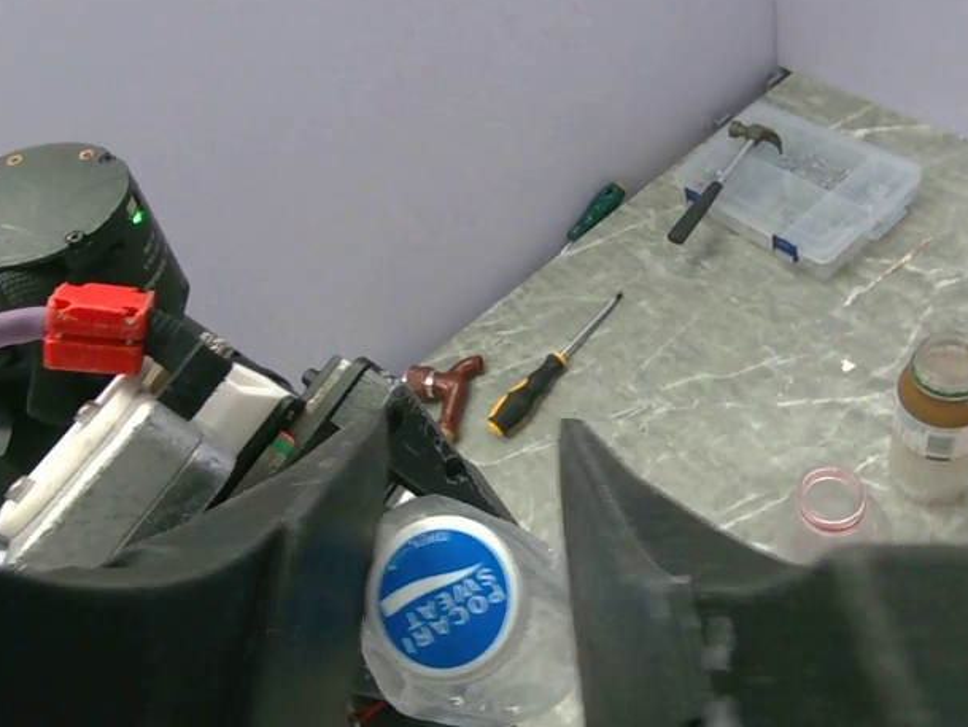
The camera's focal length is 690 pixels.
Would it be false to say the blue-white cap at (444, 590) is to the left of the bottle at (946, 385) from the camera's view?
no

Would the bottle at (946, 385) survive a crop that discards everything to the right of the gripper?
no

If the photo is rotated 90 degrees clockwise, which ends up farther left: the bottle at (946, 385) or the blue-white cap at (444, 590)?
the blue-white cap

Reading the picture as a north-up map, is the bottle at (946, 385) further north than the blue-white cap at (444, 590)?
yes

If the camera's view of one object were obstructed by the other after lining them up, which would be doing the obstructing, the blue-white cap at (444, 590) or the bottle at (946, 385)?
the blue-white cap

